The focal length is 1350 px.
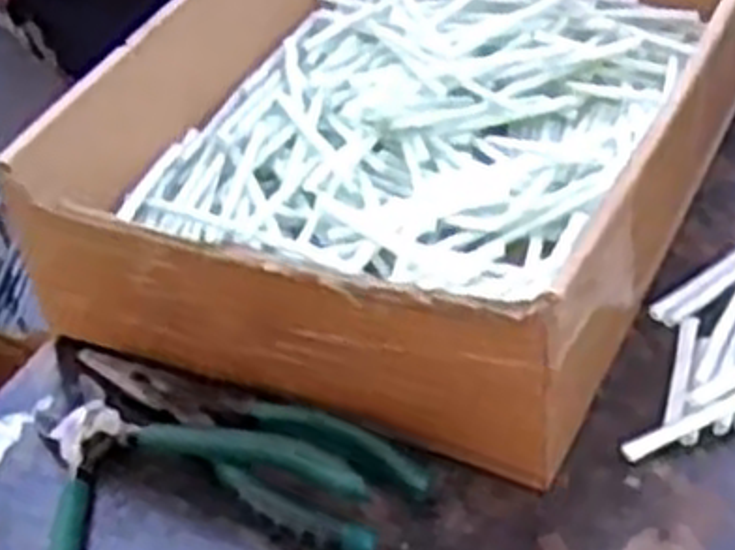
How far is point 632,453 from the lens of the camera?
1.684ft

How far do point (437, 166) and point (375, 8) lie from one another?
0.395 ft

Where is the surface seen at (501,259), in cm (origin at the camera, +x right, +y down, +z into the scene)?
(5.7, -0.7, 57.4)

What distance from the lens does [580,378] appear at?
0.544 m

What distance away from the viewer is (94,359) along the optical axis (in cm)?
57.1

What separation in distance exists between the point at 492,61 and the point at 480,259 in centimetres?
14.4

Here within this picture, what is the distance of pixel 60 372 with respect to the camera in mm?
572

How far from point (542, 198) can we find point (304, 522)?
18.8 centimetres

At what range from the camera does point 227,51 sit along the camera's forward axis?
2.163ft

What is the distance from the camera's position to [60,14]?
3.754 ft

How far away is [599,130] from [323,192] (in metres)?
0.145

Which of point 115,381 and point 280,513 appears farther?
point 115,381

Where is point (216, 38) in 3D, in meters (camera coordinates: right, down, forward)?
(-0.074, -0.115, 0.653)

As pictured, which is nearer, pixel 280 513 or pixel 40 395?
pixel 280 513

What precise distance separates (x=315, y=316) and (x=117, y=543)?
11.2 centimetres

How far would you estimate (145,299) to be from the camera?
547 millimetres

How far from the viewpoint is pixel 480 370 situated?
18.51 inches

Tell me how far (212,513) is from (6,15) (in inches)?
30.85

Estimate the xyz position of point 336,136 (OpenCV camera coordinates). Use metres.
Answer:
(-0.015, -0.066, 0.639)

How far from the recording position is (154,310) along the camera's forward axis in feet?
1.802
